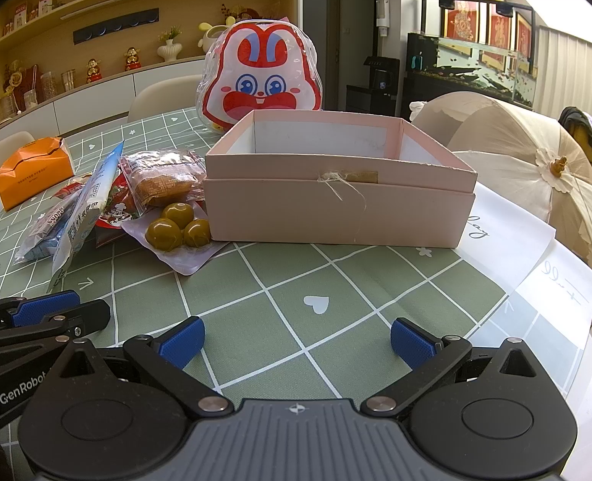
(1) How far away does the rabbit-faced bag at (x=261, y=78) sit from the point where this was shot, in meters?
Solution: 0.408 m.
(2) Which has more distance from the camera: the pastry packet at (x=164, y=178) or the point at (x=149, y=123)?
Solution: The point at (x=149, y=123).
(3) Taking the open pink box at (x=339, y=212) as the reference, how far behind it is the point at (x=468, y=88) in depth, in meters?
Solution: 1.263 m.
